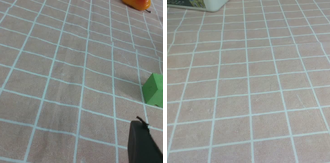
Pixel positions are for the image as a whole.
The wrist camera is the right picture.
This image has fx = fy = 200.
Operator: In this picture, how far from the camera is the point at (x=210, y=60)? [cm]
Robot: 38.0cm
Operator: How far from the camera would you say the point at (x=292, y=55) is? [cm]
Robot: 37.0cm
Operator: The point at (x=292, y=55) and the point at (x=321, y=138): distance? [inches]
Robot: 6.9in
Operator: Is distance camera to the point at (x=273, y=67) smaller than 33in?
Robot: yep
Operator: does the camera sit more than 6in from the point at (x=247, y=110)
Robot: yep
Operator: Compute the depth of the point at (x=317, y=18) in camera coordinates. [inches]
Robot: 18.5in
